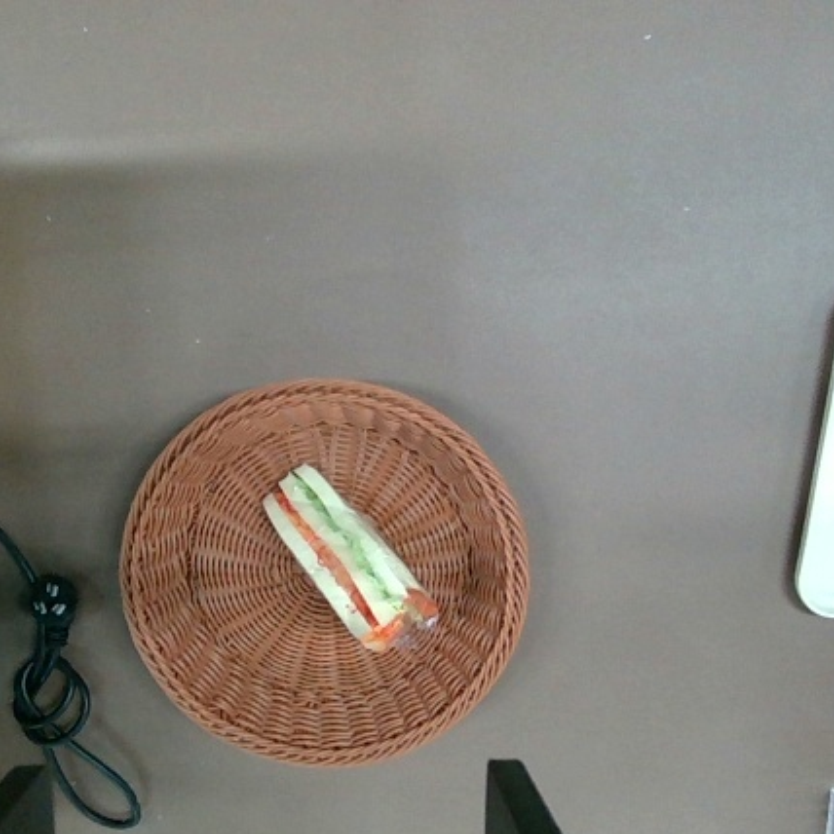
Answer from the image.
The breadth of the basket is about 29.1 cm.
